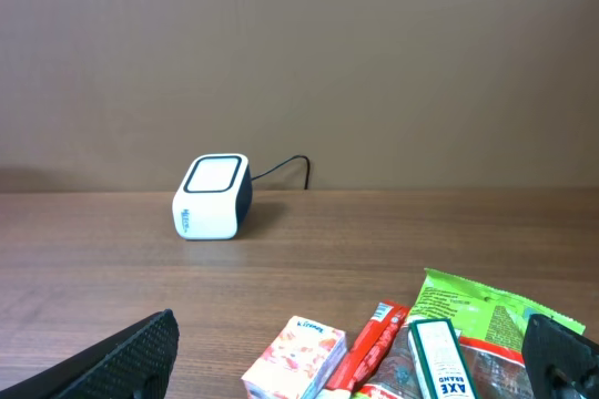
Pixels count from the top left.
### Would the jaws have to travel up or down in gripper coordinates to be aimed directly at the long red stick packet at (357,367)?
down

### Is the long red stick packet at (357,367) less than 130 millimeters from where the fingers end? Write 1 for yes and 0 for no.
0

